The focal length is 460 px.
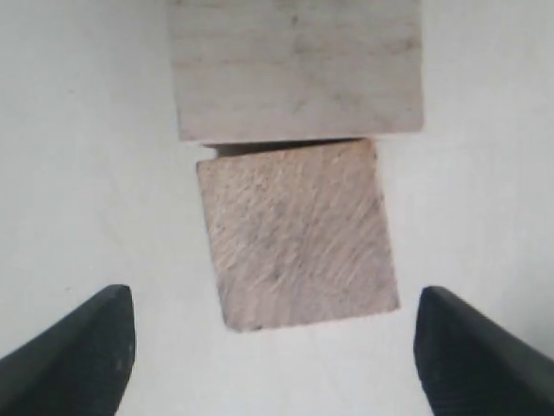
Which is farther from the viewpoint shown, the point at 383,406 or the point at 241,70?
the point at 383,406

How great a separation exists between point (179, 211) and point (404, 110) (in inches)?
3.81

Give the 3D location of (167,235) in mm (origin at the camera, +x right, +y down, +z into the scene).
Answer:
(-41, 10, 174)

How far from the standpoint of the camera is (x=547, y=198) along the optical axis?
0.173 metres

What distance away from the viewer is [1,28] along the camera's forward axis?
0.163m

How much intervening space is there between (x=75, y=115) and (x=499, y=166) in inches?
6.12

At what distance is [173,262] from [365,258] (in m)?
0.087

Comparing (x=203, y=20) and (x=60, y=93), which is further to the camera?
(x=60, y=93)

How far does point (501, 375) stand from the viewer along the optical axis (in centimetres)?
8.2

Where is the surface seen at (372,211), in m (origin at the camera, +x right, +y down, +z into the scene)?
(0.023, 0.001, 0.111)

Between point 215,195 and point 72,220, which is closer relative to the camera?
point 215,195

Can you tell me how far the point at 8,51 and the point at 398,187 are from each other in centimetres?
14.9

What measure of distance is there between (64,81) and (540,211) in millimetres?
179

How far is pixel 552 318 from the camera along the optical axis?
0.179 meters

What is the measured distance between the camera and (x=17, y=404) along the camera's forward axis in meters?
0.069

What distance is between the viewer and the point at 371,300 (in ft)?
0.377

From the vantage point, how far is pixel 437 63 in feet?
0.545

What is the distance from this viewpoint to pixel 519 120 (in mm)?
169

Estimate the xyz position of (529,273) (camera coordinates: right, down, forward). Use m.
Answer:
(0.094, 0.024, 0.176)

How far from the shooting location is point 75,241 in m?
0.174
